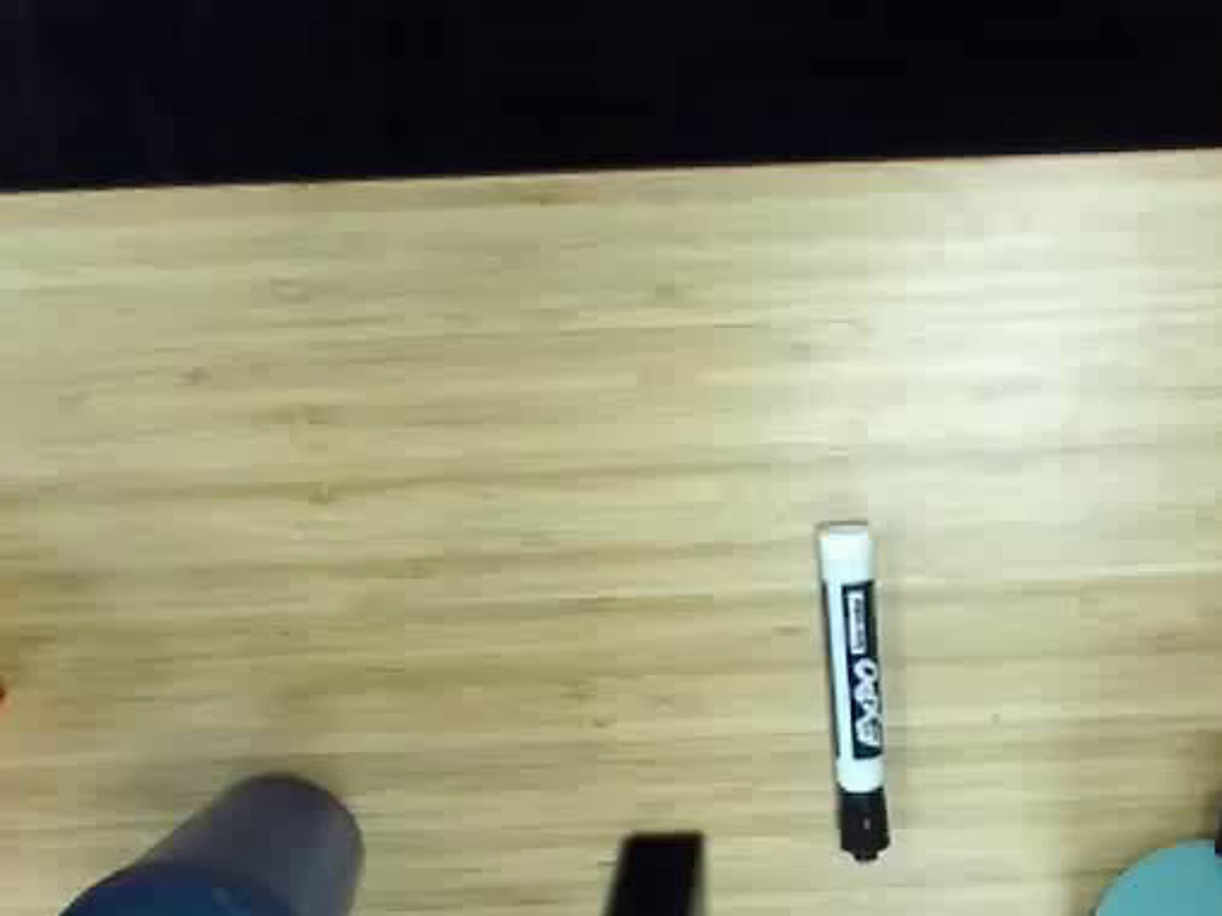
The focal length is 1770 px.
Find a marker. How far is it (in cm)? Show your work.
Position in the image: (856, 695)
Endpoints: (843, 525), (868, 861)
Size in the image = sqrt((868 - 843)**2 + (861 - 525)**2) = 337 px
Actual size ~ 12.6 cm
Distance from the camera = focal length * actual size / size in the image = 1770 * 12.6 / 337 = 66.2 cm
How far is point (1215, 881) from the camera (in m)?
0.608
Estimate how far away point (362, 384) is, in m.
0.592
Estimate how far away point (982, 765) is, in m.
0.648
